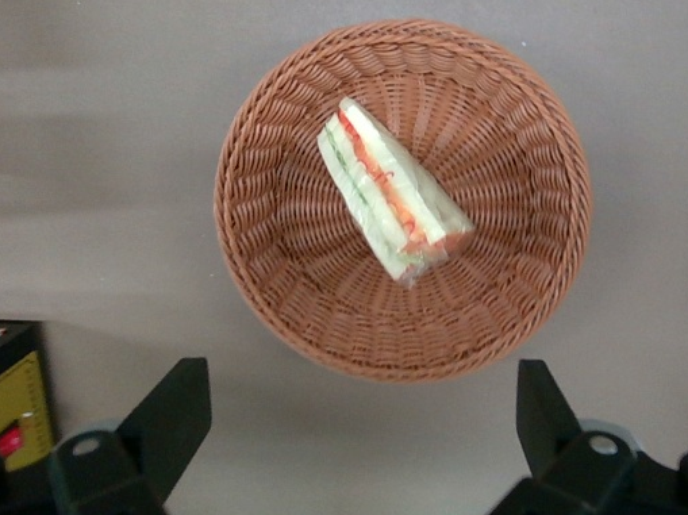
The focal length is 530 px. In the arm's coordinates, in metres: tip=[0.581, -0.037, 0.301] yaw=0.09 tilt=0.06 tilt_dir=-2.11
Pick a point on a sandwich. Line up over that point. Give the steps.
Sandwich: at (392, 192)
Spot straight below the gripper: (395, 220)
Offset right in the picture: about -0.002 m
Offset up in the picture: about 0.016 m
Picture right, in the arm's axes = (cos(yaw), sin(yaw)) = (cos(0.09), sin(0.09)) = (0.996, 0.090)
Picture up, in the arm's axes = (-sin(yaw), cos(yaw)) = (-0.090, 0.996)
Move = offset right * picture right + offset up * picture up = -0.002 * (0.996, 0.090) + 0.016 * (-0.090, 0.996) = (-0.003, 0.016) m
Target = tip + move = (0.581, -0.037) + (-0.003, 0.016) = (0.578, -0.021) m
Distance to move = sqrt((-0.003)^2 + 0.016^2) = 0.016 m
Lined up before moving (within 0.02 m)? 0.016 < 0.02, so yes
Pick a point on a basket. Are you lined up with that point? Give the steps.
Basket: at (261, 207)
Spot straight below the gripper: (395, 220)
Offset right in the picture: about -0.118 m
Offset up in the picture: about -0.012 m, ignoring height (the point only appears above the landing spot because of the viewpoint)
Picture right, in the arm's axes = (cos(yaw), sin(yaw)) = (cos(0.09), sin(0.09)) = (0.996, 0.090)
Picture up, in the arm's axes = (-sin(yaw), cos(yaw)) = (-0.090, 0.996)
Move = offset right * picture right + offset up * picture up = -0.118 * (0.996, 0.090) + (-0.012) * (-0.090, 0.996) = (-0.116, -0.023) m
Target = tip + move = (0.581, -0.037) + (-0.116, -0.023) = (0.465, -0.060) m
Distance to move = sqrt((-0.116)^2 + (-0.023)^2) = 0.118 m
Lined up (within 0.02 m)? 0.118 >= 0.02, so no
